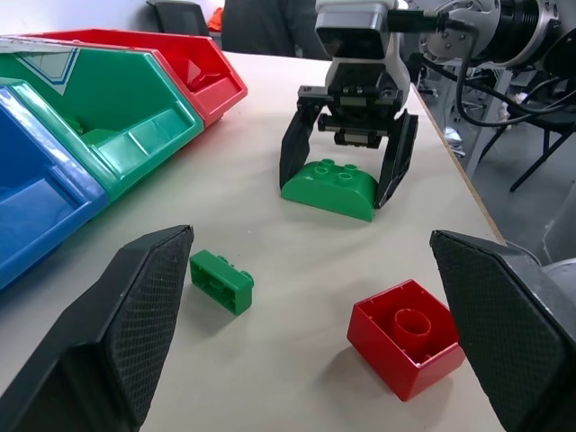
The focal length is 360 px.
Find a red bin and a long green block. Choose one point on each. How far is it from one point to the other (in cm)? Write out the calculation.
Red bin: pixel (212, 76), depth ≈ 34.7 cm
Long green block: pixel (328, 186), depth ≈ 22.6 cm
Offset in the image plane ≈ 15.5 cm
Depth offset = 34.7 - 22.6 = 12.1 cm
Total distance = √(offset in the image plane² + depth offset²) = √(15.5² + 12.1²) = 19.7 cm
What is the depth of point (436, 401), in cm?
12.7
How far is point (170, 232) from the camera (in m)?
0.089
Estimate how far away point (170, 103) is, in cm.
26.5
